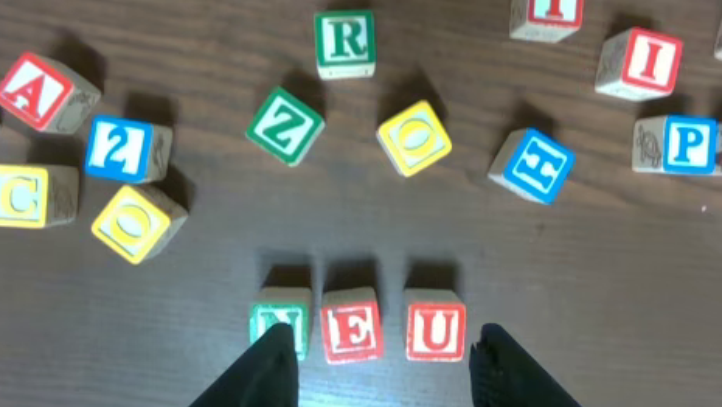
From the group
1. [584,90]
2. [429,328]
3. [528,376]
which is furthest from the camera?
[584,90]

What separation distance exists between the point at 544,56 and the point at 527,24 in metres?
0.04

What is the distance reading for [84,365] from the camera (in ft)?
0.96

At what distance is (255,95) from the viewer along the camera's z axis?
0.28 metres

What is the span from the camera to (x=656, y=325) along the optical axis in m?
0.30

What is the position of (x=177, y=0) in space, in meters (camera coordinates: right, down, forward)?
(-0.102, -0.113, 0.278)

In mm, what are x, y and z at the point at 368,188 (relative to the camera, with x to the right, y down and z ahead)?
(5, -9, 290)

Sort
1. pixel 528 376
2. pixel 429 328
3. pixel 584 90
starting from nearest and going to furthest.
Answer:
pixel 528 376, pixel 429 328, pixel 584 90

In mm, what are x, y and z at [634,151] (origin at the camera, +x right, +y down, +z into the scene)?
(162, -31, 289)

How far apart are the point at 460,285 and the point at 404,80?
123 millimetres

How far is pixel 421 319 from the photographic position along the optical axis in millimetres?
265

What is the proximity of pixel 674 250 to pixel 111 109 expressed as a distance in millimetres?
338

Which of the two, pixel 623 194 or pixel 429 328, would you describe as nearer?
pixel 429 328

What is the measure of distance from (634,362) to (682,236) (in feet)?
0.27

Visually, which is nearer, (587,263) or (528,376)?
(528,376)

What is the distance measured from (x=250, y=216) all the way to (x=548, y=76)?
19.0 cm

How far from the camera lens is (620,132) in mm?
291

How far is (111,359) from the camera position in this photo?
0.964ft

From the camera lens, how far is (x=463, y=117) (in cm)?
28.8

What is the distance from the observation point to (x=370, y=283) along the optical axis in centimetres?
29.4

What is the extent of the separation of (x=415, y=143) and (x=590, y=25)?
0.13 metres

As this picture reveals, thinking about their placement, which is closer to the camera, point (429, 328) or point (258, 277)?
point (429, 328)

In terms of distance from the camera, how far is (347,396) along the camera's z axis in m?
0.30
